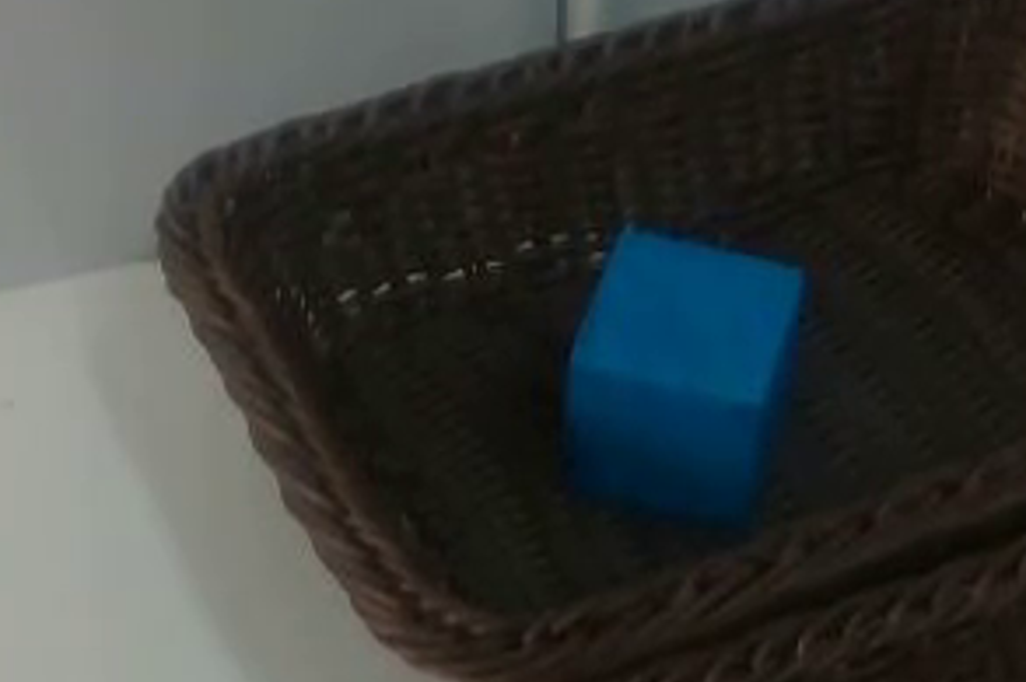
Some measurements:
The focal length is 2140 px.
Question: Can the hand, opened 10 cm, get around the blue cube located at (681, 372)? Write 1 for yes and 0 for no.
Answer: 1

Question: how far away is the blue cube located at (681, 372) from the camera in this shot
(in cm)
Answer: around 52.5 cm

